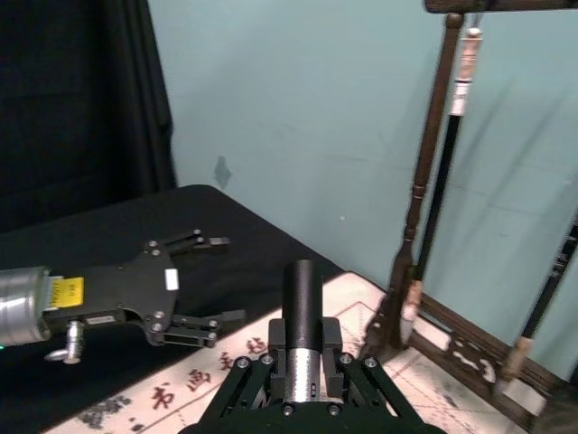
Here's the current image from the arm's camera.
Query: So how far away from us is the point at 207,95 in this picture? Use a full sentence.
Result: The scene depth at the point at 207,95 is 0.692 m.
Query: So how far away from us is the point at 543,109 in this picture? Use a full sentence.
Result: The scene depth at the point at 543,109 is 0.288 m.
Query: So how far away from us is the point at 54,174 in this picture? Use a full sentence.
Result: The scene depth at the point at 54,174 is 0.742 m.
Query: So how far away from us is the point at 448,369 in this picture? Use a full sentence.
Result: The scene depth at the point at 448,369 is 0.304 m.
